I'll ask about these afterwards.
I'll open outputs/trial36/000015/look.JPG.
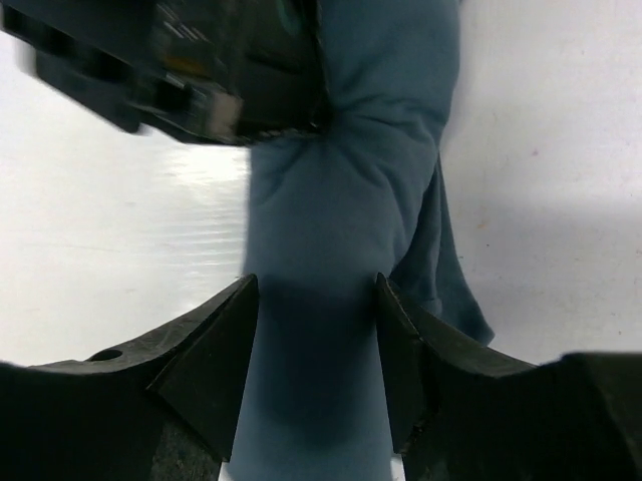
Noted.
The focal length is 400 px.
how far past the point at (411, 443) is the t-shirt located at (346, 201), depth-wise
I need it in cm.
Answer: 6.4
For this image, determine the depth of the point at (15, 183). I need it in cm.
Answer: 22.5
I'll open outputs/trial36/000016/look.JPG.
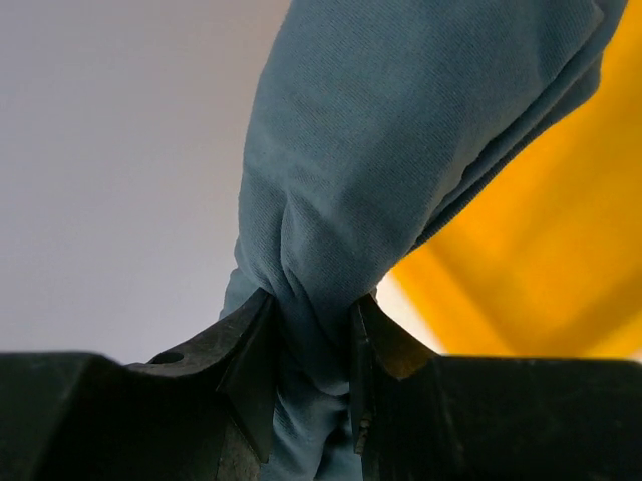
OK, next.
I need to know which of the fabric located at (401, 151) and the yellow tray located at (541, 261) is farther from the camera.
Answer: yellow tray
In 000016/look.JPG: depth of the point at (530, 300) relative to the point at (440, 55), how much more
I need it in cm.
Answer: 19.7
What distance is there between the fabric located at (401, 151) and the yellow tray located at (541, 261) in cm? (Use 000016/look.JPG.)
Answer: 23.6
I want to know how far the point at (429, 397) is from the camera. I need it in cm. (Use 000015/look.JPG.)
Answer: 6.9
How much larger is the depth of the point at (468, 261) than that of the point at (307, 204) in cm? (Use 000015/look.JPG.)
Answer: 4.7
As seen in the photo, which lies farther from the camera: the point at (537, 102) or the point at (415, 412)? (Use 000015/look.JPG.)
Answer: point at (537, 102)
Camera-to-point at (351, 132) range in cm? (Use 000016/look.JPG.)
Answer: 10.1
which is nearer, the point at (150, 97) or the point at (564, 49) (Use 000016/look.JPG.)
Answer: point at (564, 49)
